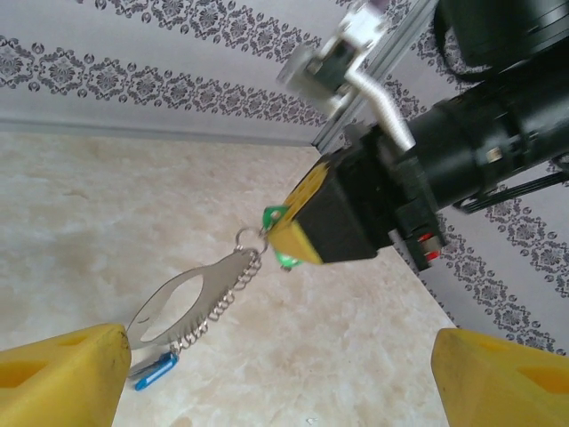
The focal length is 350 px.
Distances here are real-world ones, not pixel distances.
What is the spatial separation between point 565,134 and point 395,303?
0.520 meters

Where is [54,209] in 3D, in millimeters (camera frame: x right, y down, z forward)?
(-270, -8, 417)

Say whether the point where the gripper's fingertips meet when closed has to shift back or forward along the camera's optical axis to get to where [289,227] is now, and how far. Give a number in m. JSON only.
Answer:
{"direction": "forward", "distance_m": 0.117}

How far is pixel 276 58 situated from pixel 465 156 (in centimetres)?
56.1

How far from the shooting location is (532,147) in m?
0.181

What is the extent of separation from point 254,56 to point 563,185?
0.605m

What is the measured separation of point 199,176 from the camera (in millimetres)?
596

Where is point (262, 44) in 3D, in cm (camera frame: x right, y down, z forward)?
(-2.8, -30.9, 62.5)

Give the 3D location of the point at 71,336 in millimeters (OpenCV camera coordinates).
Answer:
(-50, 29, 84)

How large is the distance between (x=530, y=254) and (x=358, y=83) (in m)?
0.678

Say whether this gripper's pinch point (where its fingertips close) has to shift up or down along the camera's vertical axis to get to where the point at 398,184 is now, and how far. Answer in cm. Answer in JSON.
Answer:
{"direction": "up", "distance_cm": 5.1}

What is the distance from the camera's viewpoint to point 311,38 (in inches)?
26.65

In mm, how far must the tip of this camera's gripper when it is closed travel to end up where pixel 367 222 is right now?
130

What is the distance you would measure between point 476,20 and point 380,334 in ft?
1.658

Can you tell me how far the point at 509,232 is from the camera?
0.689 meters

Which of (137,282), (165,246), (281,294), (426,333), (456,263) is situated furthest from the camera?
(456,263)

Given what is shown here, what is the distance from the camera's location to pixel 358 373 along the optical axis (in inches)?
19.54

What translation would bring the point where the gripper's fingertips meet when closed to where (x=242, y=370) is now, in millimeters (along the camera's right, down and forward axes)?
(-43, 147, 315)

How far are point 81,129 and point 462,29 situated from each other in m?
0.535

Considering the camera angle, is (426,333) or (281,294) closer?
(281,294)

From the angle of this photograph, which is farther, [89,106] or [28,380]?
[89,106]

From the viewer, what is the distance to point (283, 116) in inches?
31.91

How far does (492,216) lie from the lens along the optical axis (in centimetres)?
70.9

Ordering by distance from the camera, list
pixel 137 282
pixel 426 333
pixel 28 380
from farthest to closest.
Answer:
pixel 426 333
pixel 137 282
pixel 28 380

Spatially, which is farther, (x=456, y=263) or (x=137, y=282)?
(x=456, y=263)

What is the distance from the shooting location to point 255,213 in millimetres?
613

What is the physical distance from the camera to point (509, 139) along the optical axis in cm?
18.2
